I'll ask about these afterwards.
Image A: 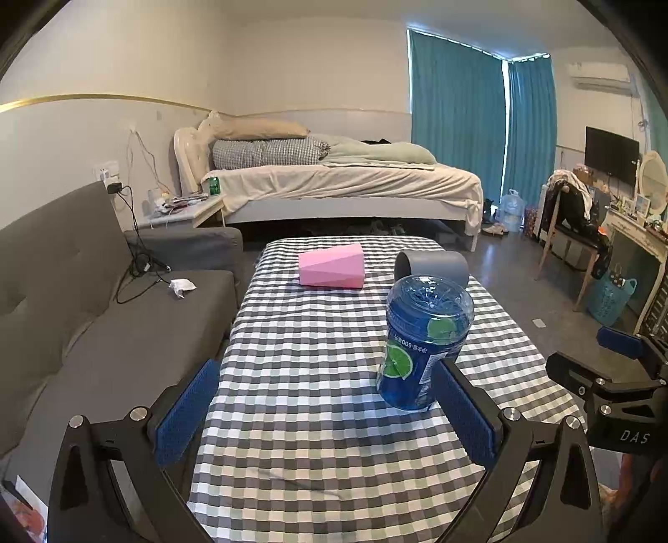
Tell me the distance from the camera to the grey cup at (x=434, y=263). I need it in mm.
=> 327 mm
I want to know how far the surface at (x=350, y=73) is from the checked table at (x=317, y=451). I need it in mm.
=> 3370 mm
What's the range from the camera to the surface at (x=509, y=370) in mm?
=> 230 mm
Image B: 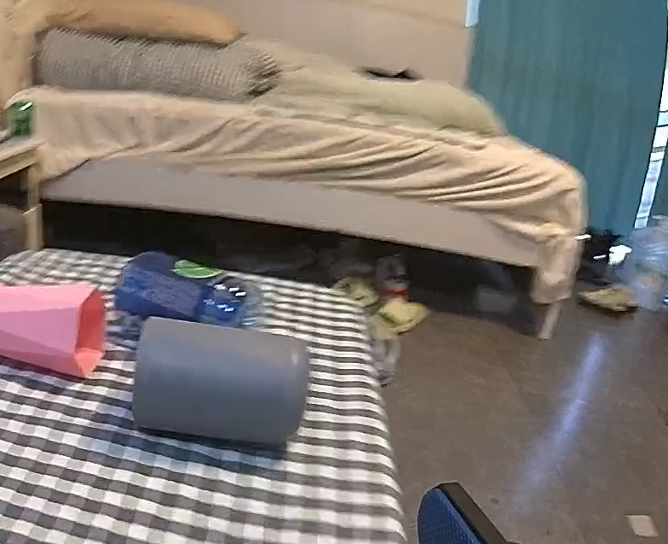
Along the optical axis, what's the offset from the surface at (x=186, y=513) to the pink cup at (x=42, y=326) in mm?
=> 64 mm
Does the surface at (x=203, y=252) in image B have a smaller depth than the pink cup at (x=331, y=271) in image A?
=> no
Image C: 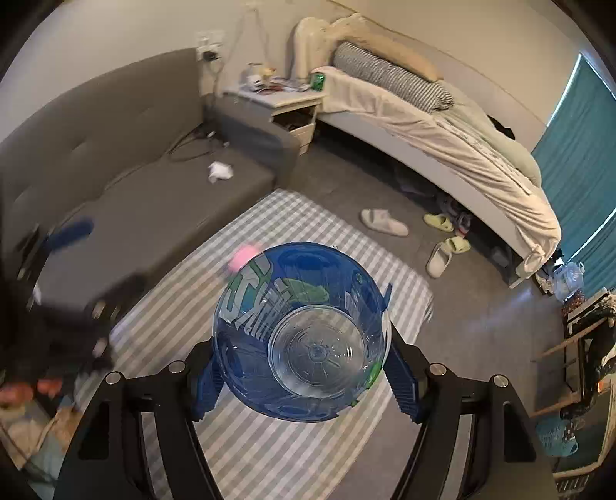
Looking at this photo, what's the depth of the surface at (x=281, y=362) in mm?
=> 84 mm
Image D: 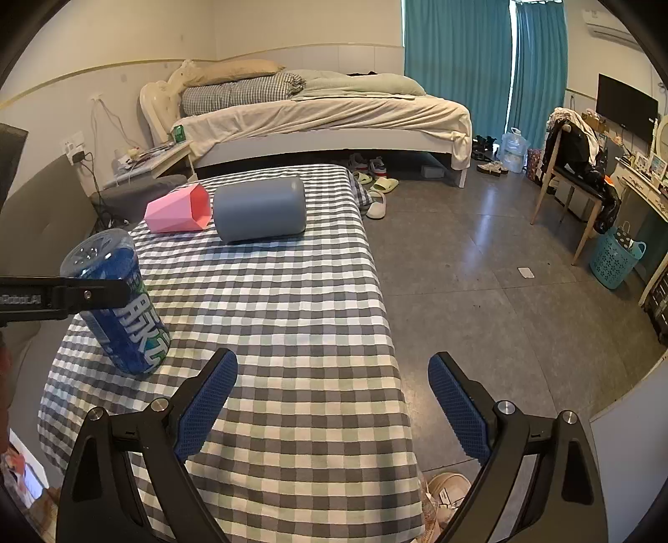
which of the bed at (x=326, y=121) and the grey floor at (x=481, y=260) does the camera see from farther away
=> the bed
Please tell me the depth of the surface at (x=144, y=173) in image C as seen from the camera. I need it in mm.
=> 734 mm
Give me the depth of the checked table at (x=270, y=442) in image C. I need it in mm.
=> 237 mm
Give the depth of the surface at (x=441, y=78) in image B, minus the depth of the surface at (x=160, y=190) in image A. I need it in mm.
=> 1833 mm
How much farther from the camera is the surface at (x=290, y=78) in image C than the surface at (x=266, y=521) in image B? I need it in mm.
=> 997 mm
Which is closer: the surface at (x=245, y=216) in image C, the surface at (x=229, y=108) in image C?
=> the surface at (x=245, y=216) in image C
